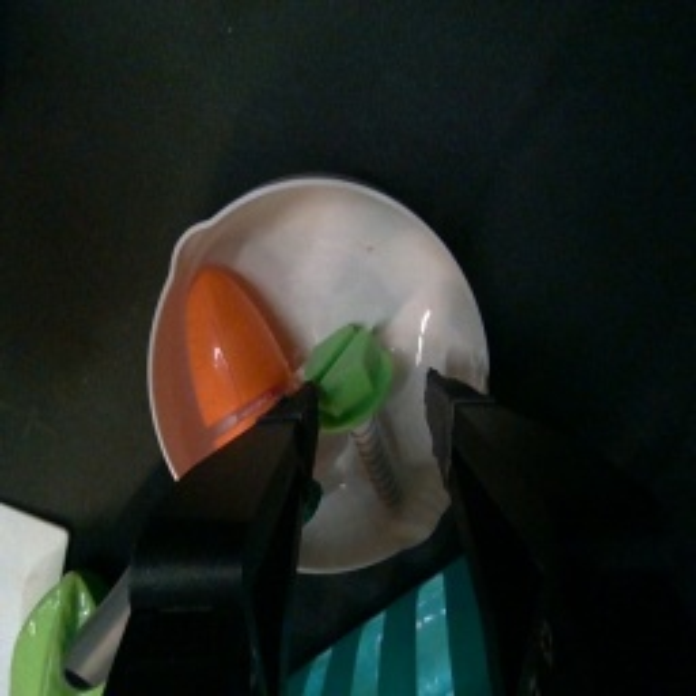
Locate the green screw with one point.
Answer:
[349, 371]

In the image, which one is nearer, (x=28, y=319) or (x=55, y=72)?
(x=55, y=72)

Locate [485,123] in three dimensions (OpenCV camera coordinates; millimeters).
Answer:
(44, -55, 140)

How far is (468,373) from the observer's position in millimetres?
149

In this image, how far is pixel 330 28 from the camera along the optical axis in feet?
0.428

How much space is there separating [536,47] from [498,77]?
0.013 m

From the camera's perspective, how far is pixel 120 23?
12.9cm

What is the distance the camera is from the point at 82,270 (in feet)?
0.502

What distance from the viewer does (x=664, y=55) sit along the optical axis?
13.4 centimetres

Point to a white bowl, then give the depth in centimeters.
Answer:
(411, 259), 14.5 centimeters

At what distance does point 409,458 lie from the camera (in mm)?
170

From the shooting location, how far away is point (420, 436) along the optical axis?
167 mm

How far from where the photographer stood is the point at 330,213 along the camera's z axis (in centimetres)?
14.1

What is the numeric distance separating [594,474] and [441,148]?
0.092m

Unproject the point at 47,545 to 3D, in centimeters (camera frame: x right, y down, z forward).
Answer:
(-13.7, 6.8, 19.1)

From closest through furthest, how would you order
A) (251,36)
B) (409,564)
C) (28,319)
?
(251,36) < (28,319) < (409,564)

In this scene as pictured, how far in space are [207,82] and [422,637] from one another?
0.562ft

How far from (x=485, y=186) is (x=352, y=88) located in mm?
51

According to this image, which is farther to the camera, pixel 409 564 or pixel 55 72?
pixel 409 564
